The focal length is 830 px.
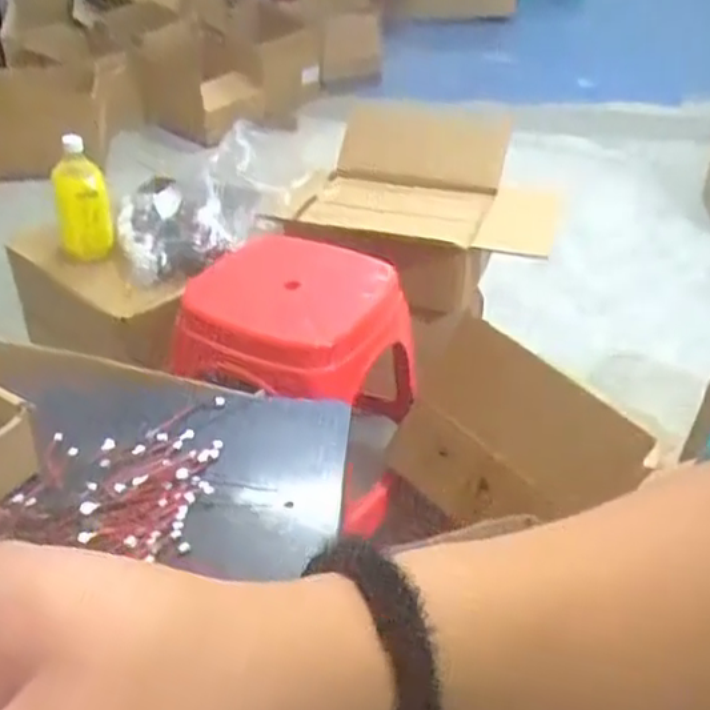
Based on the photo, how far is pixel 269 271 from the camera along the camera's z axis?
1169 millimetres

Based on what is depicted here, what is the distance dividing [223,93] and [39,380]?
62.07 inches

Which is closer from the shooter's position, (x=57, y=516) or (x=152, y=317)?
(x=57, y=516)

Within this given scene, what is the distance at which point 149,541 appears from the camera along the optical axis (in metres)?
0.44

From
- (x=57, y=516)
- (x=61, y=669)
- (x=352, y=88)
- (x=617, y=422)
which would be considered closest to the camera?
(x=61, y=669)

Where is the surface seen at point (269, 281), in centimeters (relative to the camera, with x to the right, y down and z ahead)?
(-12.0, -10.3, 117.2)

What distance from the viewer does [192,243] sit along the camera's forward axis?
1.30 m

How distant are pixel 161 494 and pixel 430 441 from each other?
28.68 inches

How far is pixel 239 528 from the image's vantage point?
47.1cm

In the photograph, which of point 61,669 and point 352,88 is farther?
point 352,88

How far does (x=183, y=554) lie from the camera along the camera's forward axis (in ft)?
1.44

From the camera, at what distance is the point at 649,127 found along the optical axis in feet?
8.98

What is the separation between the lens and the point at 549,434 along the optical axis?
113.0cm

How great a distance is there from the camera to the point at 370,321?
4.000 feet

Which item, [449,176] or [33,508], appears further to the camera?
[449,176]

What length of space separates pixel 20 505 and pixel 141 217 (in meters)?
0.98

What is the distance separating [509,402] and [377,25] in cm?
170.8

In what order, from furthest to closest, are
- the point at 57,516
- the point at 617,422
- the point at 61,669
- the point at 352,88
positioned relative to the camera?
the point at 352,88 > the point at 617,422 > the point at 57,516 > the point at 61,669

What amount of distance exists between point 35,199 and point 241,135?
834mm

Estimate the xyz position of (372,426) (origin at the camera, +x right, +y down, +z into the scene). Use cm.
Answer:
(3.0, 12.5, 144.1)

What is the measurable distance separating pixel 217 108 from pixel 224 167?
118.1cm

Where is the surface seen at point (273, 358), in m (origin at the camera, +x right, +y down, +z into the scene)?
(-0.110, 0.005, 1.124)

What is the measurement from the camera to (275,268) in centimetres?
116.9
